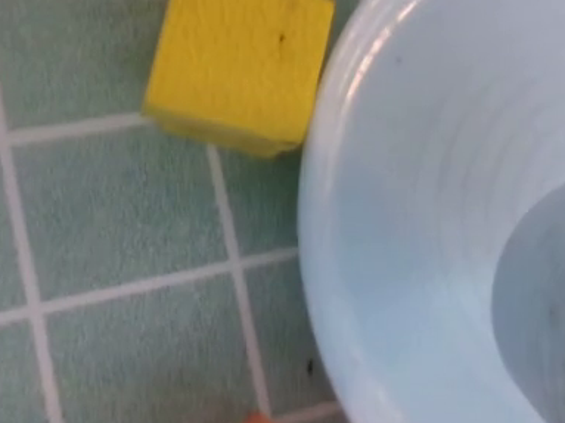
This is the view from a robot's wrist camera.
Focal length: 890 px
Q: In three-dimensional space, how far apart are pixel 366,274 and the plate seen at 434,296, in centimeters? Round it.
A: 2 centimeters
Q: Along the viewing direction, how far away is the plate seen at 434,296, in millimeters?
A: 244 millimeters
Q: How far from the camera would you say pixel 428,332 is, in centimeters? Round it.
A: 24 centimeters
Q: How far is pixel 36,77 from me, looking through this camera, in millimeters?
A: 231 millimeters
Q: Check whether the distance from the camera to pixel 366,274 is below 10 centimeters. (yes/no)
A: No
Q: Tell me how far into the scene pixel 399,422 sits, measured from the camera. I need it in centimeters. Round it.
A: 23 centimeters
